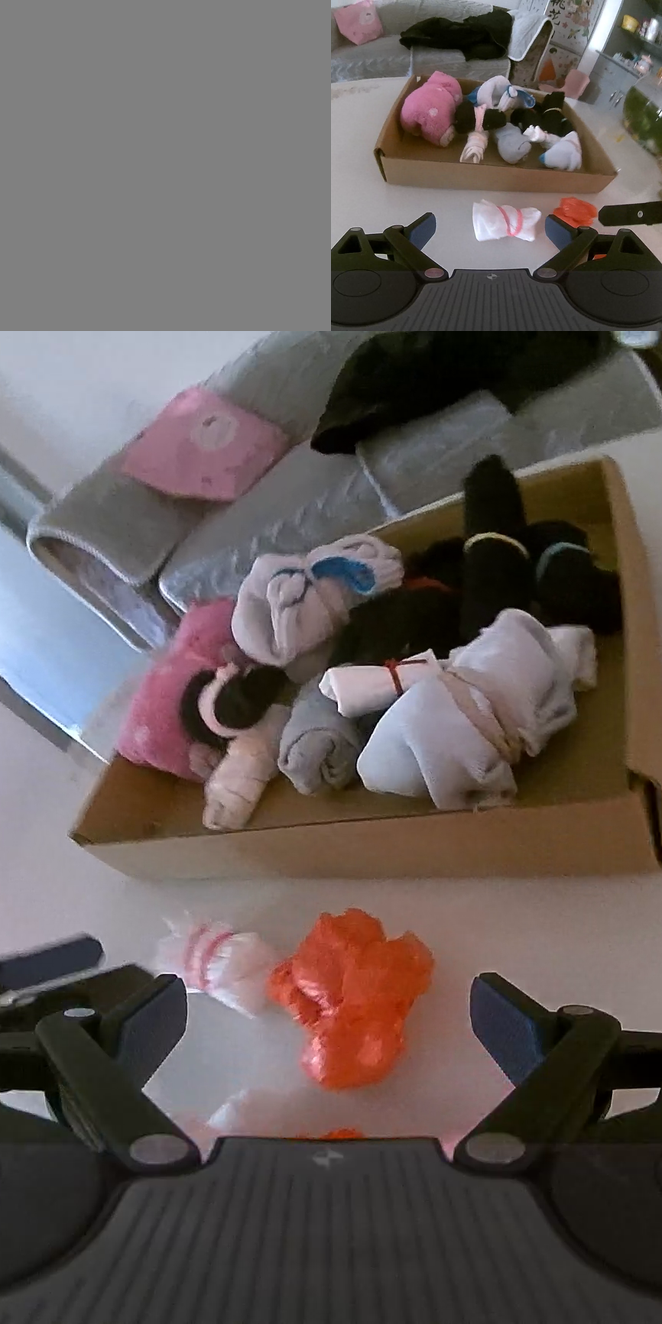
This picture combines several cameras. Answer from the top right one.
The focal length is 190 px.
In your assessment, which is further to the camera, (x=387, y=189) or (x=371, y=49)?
(x=371, y=49)

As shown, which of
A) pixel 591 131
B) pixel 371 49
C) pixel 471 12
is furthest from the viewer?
pixel 471 12

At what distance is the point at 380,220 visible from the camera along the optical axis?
17.0 centimetres

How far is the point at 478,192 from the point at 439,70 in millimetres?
955

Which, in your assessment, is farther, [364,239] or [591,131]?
[591,131]

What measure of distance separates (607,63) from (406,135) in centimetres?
151.4

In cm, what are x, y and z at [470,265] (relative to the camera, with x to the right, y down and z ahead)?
(-2.5, 9.6, 16.6)

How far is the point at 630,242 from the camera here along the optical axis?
7.3cm

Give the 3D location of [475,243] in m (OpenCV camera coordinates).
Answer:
(-0.021, 0.079, 0.185)

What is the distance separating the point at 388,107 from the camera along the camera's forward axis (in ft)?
1.010

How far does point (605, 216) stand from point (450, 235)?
199 millimetres

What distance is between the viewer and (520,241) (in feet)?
0.653

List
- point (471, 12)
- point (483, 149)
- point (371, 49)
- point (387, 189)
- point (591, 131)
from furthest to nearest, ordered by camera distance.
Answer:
point (471, 12) > point (371, 49) > point (591, 131) > point (483, 149) > point (387, 189)

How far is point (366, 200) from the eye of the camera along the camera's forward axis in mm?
179

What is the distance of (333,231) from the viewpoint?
139 mm

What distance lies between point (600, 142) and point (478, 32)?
971 millimetres

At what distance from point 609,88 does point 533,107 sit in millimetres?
1243

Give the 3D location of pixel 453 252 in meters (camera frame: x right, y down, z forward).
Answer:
(-0.042, 0.085, 0.171)

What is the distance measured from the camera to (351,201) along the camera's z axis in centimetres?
17.1

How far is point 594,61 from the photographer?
1249mm

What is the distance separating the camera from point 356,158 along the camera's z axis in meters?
0.212

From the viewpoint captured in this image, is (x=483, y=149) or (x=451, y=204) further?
(x=483, y=149)

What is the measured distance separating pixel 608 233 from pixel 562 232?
0.187 metres
